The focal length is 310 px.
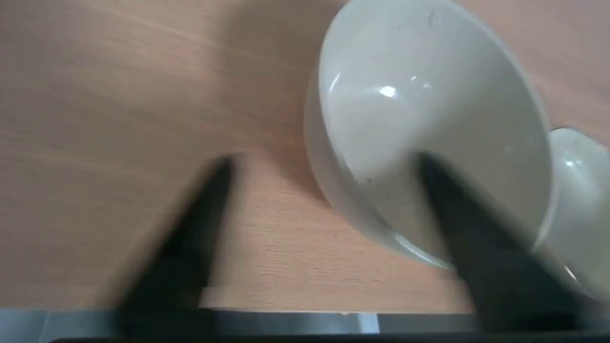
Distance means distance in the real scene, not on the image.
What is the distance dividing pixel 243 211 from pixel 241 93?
0.08 metres

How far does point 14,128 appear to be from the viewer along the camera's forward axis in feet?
0.50

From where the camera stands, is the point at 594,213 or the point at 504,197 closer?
the point at 504,197

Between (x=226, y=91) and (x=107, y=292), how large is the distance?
13.2 centimetres

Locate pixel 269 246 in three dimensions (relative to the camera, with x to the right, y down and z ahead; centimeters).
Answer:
(-2.1, 4.2, 18.7)

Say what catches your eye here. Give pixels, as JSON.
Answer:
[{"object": "bowl", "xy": [430, 105]}]

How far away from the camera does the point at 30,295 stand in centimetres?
13.9

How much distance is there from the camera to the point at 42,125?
0.514 ft

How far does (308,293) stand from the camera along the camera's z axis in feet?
0.62

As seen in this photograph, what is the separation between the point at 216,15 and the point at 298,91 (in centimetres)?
7.7

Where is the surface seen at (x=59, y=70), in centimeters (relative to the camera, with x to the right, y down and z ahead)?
(-13.3, -5.7, 16.7)

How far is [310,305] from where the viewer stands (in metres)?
0.19

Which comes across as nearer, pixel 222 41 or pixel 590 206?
pixel 222 41

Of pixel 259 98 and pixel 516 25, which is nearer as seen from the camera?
pixel 259 98

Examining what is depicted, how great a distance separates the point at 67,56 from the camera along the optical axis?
0.17 m

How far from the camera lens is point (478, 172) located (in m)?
0.19

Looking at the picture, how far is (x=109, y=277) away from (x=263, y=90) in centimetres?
14.3

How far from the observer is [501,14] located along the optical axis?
15.28 inches
